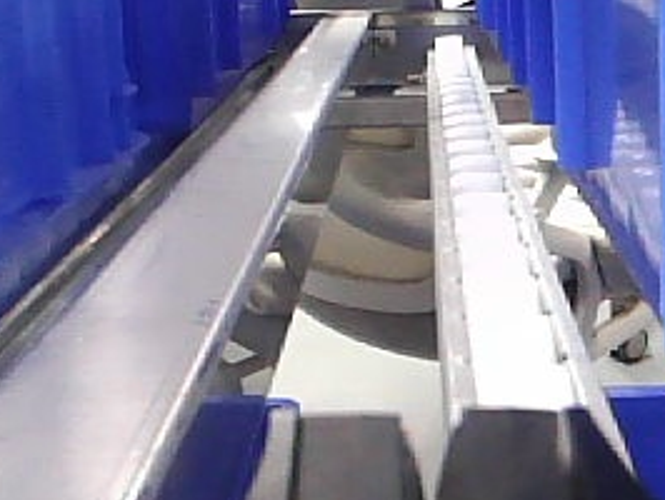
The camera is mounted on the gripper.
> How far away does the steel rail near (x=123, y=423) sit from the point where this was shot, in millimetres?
296 millimetres.
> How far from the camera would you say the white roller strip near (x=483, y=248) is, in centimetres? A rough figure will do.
46 centimetres.
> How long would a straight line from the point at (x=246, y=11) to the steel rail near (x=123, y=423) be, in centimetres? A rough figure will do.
53 centimetres.
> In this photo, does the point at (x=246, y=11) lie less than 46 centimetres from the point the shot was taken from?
No.
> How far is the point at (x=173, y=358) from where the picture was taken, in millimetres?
335 millimetres.
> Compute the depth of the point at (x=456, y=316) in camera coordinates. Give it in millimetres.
400 millimetres.
